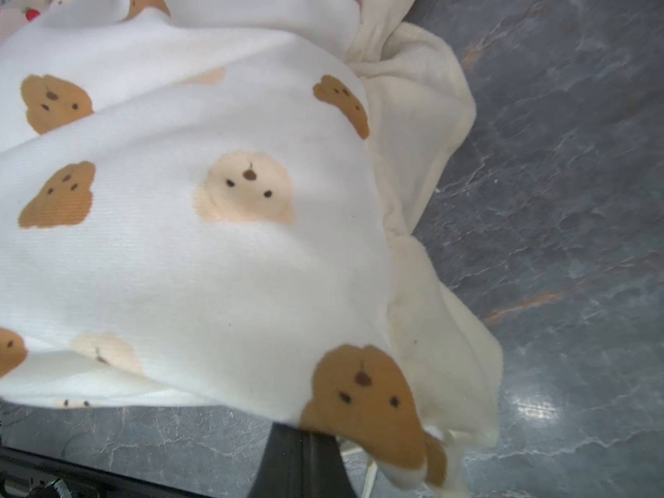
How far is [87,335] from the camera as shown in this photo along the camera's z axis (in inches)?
3.05

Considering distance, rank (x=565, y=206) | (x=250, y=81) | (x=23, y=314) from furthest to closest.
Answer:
(x=565, y=206), (x=250, y=81), (x=23, y=314)

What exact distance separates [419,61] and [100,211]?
21.1 centimetres

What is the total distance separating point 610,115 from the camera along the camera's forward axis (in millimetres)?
194

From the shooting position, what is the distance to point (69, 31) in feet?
0.457

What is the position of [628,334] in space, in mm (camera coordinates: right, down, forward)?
(177, 48, 191)

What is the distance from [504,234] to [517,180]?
0.035m

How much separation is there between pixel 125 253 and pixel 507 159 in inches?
9.27

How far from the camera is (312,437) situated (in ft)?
0.235

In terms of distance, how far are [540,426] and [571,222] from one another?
0.418ft

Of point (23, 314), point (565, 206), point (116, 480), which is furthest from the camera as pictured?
point (116, 480)

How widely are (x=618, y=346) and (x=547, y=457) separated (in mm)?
80

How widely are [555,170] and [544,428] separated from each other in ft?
0.522

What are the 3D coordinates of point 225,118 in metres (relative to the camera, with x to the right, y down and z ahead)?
(-0.043, -0.049, 0.107)

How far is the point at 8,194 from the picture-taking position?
0.108 metres

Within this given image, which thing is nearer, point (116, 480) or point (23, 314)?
point (23, 314)

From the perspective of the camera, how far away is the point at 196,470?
0.301m

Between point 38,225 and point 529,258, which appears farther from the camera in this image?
point 529,258

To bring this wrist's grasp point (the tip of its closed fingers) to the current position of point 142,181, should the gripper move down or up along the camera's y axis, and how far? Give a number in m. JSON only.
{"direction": "up", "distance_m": 0.073}

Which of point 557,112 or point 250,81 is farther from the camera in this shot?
point 557,112

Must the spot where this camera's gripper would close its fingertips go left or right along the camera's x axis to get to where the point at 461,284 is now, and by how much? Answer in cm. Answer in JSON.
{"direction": "right", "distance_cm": 10.5}

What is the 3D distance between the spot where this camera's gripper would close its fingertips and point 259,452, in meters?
0.236

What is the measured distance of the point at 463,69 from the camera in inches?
8.67

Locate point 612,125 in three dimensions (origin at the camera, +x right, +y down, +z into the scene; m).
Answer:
(0.172, -0.072, 0.194)

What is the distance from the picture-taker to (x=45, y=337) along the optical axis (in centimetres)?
8.2

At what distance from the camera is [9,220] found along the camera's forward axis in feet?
0.325

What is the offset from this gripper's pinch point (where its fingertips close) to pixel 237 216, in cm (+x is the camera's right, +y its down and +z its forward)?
(-2.0, -6.0, -0.7)
